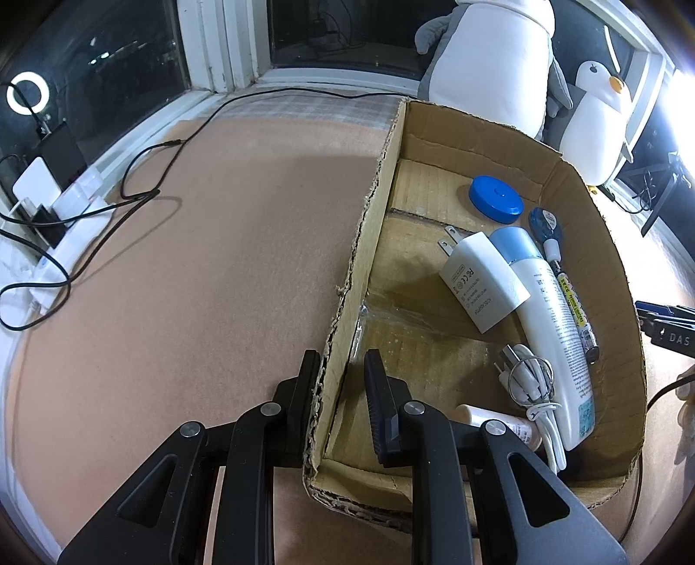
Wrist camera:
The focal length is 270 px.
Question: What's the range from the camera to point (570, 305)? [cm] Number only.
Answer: 12.4

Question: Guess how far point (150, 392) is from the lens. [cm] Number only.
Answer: 11.7

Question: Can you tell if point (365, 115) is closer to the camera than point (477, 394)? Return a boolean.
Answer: False

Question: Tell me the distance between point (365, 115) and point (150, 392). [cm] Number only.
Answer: 35.8

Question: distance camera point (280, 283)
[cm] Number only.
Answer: 15.7

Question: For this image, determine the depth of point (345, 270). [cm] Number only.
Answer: 16.3

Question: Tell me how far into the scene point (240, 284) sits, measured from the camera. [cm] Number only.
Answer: 15.5

